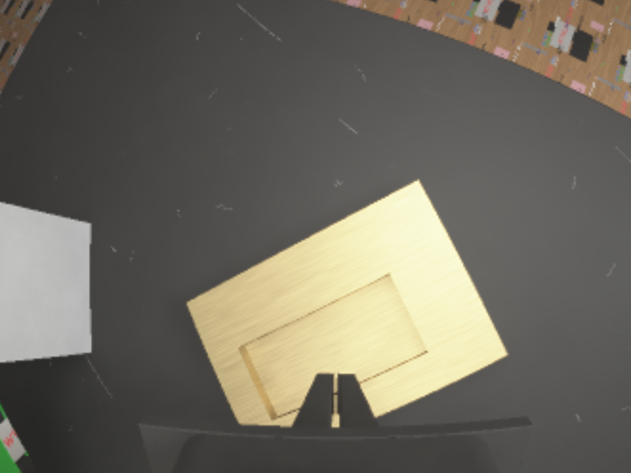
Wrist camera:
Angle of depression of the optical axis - 73°
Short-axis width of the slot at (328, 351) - 3.9cm
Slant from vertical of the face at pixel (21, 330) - 0°
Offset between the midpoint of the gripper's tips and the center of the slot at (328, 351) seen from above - 1.3cm
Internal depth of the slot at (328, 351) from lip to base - 0.8cm
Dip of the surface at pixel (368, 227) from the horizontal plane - 0°
